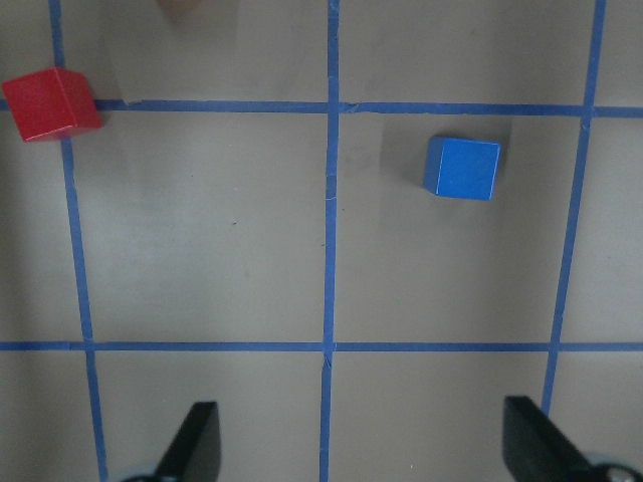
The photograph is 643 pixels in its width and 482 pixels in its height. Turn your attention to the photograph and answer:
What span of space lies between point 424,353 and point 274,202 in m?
0.223

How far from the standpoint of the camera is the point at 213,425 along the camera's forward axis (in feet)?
0.456

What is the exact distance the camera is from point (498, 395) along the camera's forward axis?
1.662 feet

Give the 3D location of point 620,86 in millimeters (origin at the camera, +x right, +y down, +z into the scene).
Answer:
(276, -144, 433)

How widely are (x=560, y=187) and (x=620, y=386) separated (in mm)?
237

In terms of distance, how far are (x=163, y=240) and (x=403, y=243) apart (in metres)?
0.236

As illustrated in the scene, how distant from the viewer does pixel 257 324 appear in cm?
48.1

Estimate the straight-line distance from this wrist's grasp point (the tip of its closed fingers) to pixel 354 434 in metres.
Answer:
0.387

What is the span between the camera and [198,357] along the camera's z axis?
0.488m

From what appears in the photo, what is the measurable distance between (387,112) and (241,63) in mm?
140

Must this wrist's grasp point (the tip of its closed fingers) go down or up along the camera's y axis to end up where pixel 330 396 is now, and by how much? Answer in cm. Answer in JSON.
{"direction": "down", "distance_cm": 10.9}

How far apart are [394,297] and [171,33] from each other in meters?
0.325

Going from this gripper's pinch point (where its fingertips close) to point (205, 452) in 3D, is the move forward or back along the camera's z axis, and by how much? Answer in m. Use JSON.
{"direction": "back", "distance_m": 0.031}

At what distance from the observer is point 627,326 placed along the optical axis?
0.490 m

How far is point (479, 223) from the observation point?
46.1 cm

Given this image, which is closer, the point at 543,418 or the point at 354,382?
the point at 543,418

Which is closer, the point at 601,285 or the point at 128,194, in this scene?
the point at 128,194

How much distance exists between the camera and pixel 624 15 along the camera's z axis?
418mm

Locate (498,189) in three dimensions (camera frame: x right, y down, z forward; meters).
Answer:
(0.170, -0.050, 0.453)

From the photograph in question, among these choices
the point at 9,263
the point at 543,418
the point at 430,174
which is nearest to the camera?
the point at 543,418

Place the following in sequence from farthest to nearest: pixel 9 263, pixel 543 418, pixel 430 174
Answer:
pixel 9 263
pixel 430 174
pixel 543 418

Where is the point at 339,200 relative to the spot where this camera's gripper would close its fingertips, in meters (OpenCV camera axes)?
(0.003, -0.097, 0.292)

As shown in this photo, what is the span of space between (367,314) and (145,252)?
23.1 cm

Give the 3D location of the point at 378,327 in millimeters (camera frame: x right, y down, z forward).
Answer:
(57, 90, 485)

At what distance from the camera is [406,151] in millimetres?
443

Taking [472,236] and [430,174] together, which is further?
[472,236]

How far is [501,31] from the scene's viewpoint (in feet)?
1.375
